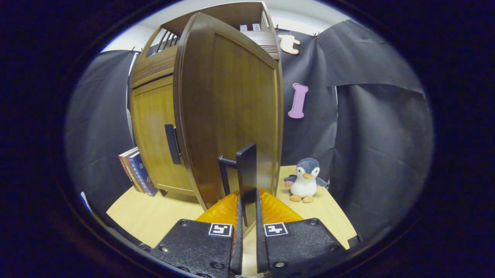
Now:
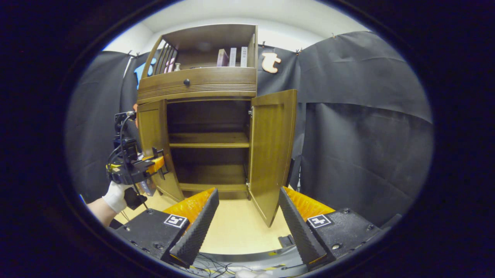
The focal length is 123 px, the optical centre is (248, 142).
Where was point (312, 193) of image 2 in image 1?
[347, 193]
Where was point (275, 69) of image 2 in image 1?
[296, 50]
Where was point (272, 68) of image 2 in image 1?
[292, 50]
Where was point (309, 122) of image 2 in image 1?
[342, 109]
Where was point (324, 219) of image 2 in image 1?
on the gripper
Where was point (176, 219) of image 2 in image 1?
on the gripper
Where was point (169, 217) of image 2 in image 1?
on the gripper
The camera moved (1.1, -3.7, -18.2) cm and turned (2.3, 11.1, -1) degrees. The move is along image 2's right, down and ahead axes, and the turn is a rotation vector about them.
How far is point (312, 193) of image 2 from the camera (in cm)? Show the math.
Same point in image 1: (347, 193)
Lens distortion: too large to triangulate
Depth by eye ≈ 89.2 cm
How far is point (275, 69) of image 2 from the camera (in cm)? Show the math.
Same point in image 1: (296, 50)
Lens distortion: too large to triangulate
Depth by eye ≈ 94.7 cm
